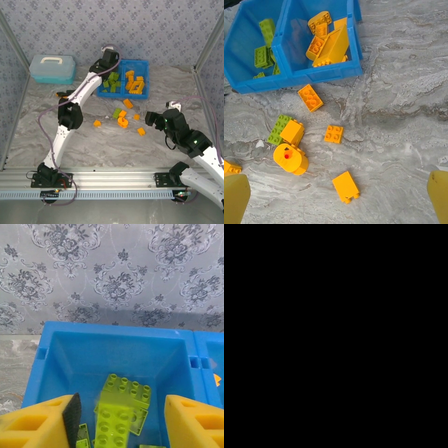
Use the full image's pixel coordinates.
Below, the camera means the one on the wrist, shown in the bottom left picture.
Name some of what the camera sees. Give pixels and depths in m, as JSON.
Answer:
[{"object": "long green brick", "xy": [113, 421], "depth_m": 0.222}]

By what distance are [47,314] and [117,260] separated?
137 mm

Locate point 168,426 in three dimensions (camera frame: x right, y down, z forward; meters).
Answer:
(0.028, 0.044, 0.088)

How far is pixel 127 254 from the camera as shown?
198 millimetres

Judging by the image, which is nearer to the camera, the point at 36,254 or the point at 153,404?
the point at 36,254

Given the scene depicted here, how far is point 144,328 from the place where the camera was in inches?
7.34

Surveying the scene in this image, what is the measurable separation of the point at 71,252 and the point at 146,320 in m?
0.16

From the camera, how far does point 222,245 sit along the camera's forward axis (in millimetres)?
190

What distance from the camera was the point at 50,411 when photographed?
0.07 metres

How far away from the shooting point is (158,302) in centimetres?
26.4

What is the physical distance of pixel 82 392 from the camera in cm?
25.6

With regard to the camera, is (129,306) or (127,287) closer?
(127,287)

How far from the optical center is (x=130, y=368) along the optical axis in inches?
9.63

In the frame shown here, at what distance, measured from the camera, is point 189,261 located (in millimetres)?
206

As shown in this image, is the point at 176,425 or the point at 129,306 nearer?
the point at 176,425

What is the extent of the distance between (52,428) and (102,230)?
175 mm

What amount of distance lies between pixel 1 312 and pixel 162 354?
235mm

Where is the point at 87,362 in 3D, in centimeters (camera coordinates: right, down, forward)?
(-3.1, 3.4, 23.7)
